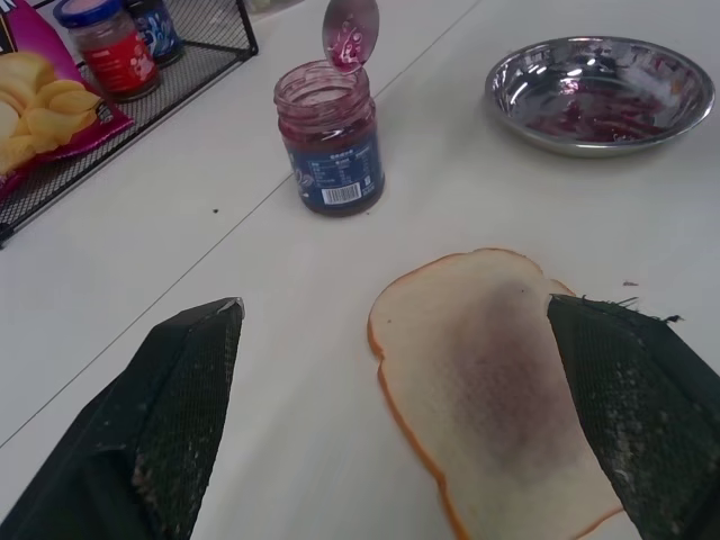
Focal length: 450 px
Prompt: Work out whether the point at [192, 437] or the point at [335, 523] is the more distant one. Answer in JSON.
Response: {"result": "point at [335, 523]"}

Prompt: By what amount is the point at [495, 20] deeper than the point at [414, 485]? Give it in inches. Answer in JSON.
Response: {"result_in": 9.5}

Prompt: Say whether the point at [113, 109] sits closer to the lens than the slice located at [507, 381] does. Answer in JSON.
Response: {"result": false}

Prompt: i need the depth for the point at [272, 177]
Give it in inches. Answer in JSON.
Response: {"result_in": 12.5}

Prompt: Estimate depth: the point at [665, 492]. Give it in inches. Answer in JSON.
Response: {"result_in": 2.6}

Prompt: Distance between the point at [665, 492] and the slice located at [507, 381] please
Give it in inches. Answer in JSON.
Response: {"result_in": 4.9}

